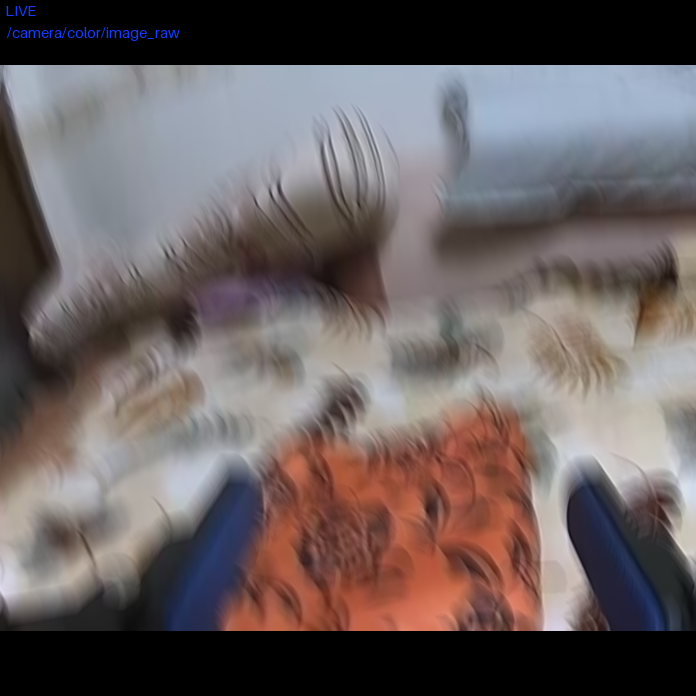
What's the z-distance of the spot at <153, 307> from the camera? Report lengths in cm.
87.5

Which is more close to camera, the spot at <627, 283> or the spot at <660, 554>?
spot at <660, 554>

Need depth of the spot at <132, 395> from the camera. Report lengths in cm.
81.4

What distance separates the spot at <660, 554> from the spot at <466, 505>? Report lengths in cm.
32.1

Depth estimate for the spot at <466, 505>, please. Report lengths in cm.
38.7

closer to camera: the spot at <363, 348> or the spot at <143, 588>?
spot at <143, 588>

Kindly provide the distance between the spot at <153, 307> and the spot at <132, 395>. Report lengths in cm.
16.0

